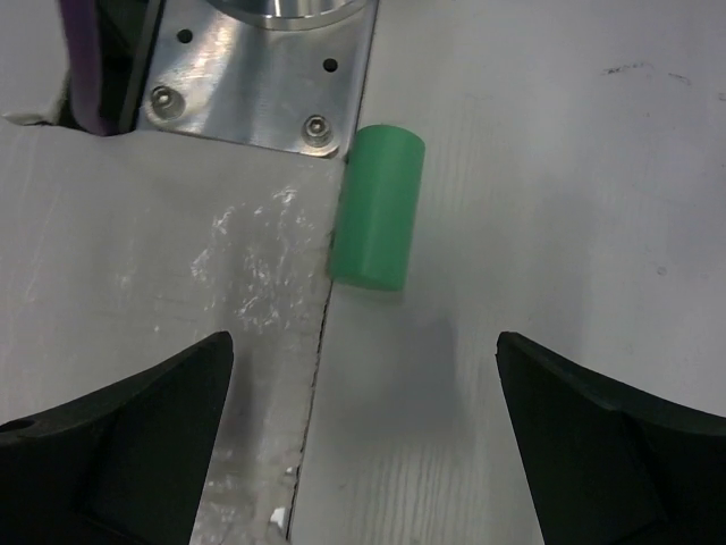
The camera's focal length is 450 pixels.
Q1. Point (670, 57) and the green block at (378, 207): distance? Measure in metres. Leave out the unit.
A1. 0.185

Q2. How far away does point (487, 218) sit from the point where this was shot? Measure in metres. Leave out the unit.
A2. 0.203

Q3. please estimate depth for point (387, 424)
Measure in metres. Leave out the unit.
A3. 0.186

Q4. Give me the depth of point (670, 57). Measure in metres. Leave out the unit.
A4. 0.228

